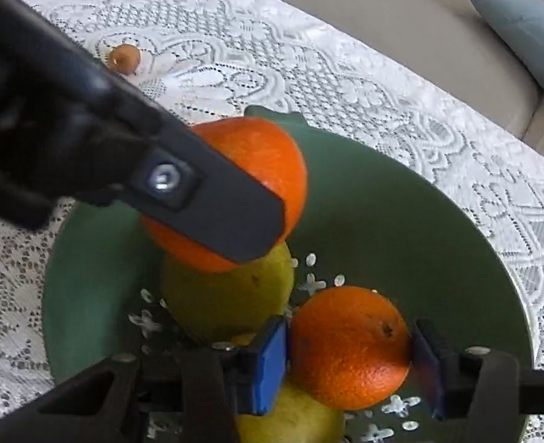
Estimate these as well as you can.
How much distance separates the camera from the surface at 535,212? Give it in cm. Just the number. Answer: 37.8
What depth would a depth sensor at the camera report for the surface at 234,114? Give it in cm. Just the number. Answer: 36.8
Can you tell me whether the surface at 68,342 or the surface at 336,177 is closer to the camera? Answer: surface at 68,342
